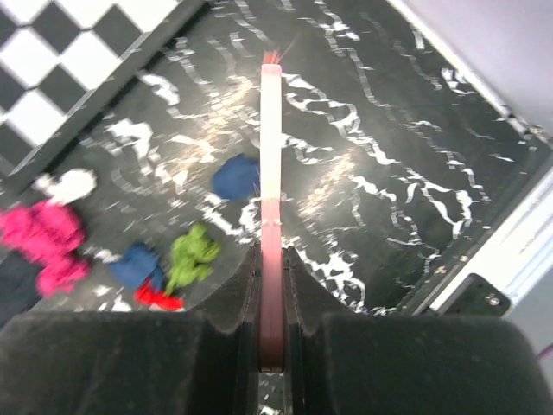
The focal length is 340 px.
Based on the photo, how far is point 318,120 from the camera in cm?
34.7

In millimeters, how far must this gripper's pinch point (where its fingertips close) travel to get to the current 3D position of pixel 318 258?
236

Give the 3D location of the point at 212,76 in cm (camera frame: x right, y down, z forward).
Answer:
(-6.3, -13.1, 32.8)

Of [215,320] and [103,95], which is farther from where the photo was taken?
[103,95]

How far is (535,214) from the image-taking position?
397mm

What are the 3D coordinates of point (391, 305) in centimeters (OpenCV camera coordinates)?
(13.6, 11.2, 40.0)

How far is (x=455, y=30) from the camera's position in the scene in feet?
1.09

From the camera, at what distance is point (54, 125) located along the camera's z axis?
303mm

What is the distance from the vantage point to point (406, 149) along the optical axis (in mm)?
363

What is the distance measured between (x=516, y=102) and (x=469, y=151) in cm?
7.0

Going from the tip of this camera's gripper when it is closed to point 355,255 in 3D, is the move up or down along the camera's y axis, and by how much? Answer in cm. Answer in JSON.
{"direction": "down", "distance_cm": 3.0}

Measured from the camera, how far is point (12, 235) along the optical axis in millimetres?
311

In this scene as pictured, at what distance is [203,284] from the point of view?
370 millimetres

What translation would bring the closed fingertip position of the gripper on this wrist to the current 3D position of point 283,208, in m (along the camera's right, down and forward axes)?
(0.009, -0.022, 0.213)

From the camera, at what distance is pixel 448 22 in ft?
1.08

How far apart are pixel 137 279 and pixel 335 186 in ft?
0.74

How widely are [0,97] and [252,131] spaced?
0.737ft

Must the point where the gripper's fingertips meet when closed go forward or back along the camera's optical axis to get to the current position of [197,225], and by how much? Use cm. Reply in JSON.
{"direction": "forward", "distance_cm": 20.3}

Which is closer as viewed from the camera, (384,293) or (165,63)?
(165,63)

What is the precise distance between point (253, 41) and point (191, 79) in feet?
0.23

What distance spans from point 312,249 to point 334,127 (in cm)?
13.3

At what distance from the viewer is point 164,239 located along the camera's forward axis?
0.36 metres

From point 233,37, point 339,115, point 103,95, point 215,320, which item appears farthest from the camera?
point 339,115

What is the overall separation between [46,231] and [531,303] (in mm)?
557

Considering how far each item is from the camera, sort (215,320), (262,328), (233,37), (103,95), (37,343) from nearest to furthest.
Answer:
(37,343), (215,320), (262,328), (103,95), (233,37)

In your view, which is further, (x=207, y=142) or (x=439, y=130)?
(x=439, y=130)

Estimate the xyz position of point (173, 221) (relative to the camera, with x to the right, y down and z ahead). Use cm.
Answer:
(-10.8, 1.1, 35.3)
